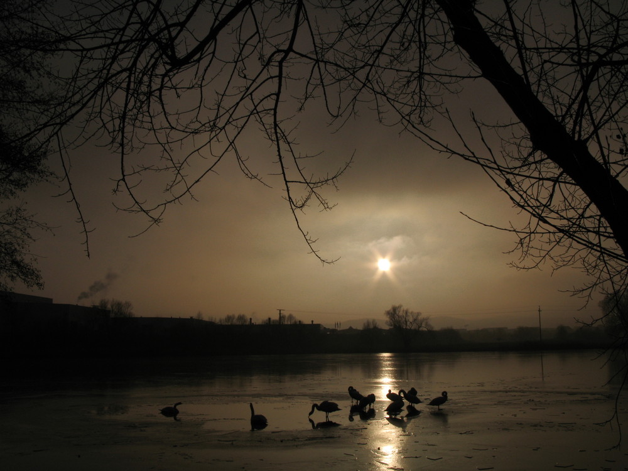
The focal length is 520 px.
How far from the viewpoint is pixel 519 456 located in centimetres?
713

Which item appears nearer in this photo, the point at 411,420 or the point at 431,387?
the point at 411,420

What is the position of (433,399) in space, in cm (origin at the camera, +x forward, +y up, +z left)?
(1284, -408, -295)

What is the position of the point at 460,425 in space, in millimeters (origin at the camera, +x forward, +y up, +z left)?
(9703, -3563, -2750)

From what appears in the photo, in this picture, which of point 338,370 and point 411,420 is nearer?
point 411,420

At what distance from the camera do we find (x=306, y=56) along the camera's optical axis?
10.2ft

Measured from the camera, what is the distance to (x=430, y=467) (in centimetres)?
651

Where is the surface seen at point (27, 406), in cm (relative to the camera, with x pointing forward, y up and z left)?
(1235, -409, 684)

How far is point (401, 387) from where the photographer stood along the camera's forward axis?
1723 centimetres

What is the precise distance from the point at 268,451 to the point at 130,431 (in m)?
3.00

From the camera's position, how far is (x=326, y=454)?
7.31 meters

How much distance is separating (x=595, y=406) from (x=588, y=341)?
236ft

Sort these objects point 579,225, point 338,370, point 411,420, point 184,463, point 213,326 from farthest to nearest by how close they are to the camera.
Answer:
point 213,326
point 338,370
point 411,420
point 184,463
point 579,225

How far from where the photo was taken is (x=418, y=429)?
373 inches

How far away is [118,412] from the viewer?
11.5 meters

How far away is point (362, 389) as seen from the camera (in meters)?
16.6

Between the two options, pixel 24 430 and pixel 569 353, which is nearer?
pixel 24 430

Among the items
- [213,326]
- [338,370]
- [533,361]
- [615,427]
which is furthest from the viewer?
[213,326]

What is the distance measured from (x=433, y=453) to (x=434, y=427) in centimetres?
236

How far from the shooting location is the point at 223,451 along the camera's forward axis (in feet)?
24.8

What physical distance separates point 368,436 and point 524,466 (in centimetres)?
286

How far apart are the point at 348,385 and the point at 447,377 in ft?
16.8

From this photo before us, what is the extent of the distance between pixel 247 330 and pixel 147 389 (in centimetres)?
4784
